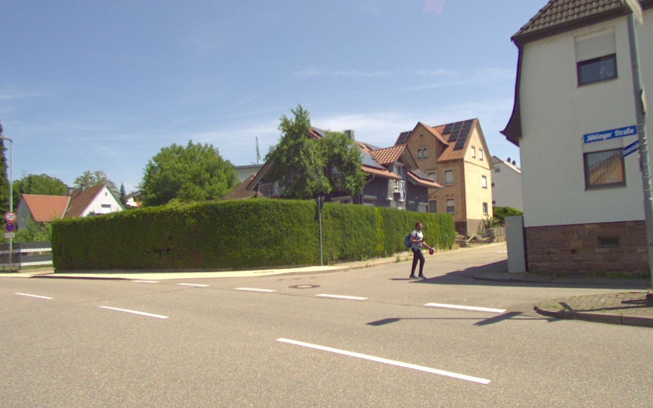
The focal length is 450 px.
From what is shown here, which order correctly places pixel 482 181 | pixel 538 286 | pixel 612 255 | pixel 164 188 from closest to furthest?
pixel 538 286 → pixel 612 255 → pixel 482 181 → pixel 164 188

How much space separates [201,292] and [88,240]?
1310cm

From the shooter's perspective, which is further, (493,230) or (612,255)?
(493,230)

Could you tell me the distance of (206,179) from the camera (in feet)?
217

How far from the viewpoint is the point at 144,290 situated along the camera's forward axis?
507 inches

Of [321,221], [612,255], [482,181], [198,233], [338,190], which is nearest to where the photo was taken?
[612,255]

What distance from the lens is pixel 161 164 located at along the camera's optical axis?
6701 cm

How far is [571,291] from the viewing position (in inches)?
383

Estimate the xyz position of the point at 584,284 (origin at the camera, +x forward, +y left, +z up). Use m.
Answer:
(11.23, -6.50, -1.97)

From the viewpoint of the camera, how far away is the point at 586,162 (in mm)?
12571

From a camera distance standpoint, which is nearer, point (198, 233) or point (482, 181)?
point (198, 233)

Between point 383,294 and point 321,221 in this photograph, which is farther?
point 321,221

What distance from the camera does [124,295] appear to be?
465 inches

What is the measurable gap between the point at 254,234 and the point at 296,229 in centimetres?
199

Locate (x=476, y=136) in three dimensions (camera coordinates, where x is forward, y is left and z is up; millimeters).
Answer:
(52850, -17544, 7697)

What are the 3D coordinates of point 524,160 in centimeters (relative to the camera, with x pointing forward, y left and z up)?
(1342, -590, 127)

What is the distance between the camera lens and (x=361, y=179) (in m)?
25.6

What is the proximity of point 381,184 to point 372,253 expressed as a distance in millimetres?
7998

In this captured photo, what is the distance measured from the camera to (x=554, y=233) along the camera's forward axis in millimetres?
12828

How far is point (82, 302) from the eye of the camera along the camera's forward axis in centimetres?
1087

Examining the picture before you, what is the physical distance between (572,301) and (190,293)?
8804 millimetres

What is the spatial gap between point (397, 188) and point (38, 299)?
25.9m

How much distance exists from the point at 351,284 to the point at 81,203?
183 feet
